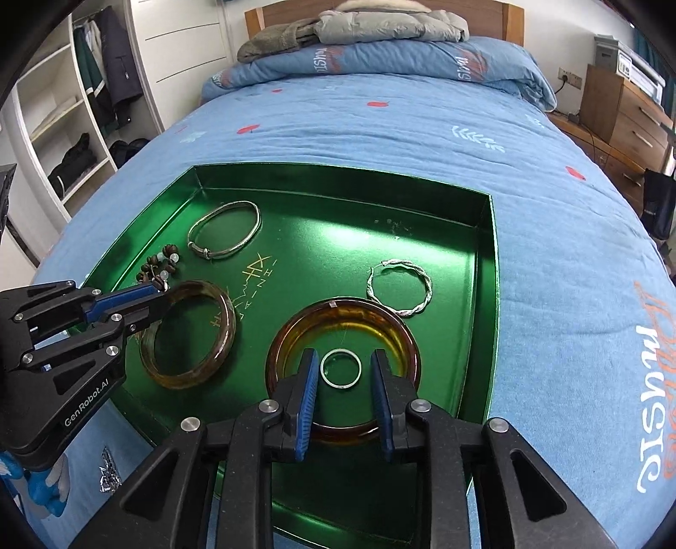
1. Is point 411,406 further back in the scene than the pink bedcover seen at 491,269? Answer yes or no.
I can't see the pink bedcover here.
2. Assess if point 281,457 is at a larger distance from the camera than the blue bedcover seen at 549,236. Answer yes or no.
No
